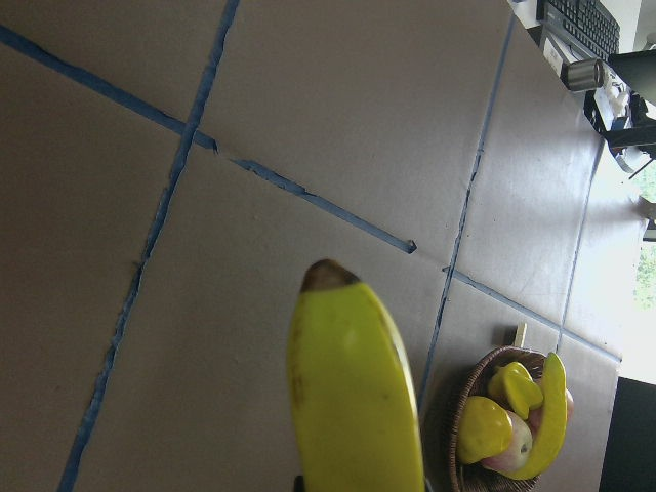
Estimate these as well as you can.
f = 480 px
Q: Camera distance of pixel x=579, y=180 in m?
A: Approx. 0.915 m
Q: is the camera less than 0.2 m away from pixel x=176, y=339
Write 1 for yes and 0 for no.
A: 0
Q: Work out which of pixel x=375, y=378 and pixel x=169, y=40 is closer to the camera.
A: Pixel x=375, y=378
